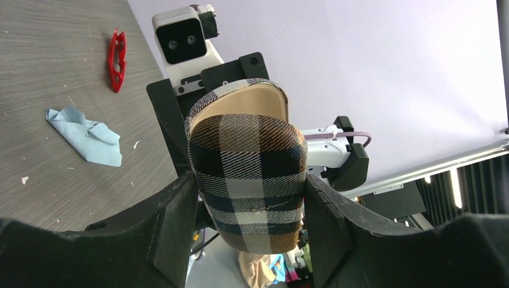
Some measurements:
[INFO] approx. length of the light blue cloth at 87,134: 13 cm
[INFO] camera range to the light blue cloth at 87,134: 40 cm
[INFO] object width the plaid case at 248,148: 5 cm
